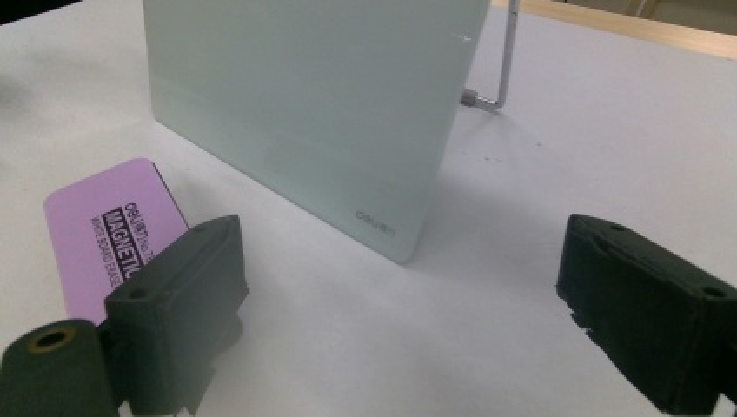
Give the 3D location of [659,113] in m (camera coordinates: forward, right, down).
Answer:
(0.246, 0.191, -0.062)

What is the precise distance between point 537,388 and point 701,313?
3.77 inches

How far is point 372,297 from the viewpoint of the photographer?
0.552 ft

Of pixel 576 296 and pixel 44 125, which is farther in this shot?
pixel 44 125

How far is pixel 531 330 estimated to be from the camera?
0.155m

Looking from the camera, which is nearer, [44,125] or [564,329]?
[564,329]

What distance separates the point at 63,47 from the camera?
349 mm

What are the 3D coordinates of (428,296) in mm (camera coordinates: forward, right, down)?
(168, 27, 39)

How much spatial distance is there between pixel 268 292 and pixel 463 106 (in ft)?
0.585

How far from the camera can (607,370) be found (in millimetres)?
144

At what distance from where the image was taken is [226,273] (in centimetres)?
8.5

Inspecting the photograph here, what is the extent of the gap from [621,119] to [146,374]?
0.934ft

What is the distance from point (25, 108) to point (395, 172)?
0.301 meters

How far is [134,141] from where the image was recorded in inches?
9.84

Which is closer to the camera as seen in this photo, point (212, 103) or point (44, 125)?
point (212, 103)

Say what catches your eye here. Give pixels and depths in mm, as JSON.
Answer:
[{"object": "metal stand leg", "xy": [506, 63], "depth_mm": 221}, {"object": "eraser", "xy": [110, 235], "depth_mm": 161}]

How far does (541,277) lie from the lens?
0.563ft

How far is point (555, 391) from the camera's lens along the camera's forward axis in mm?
140
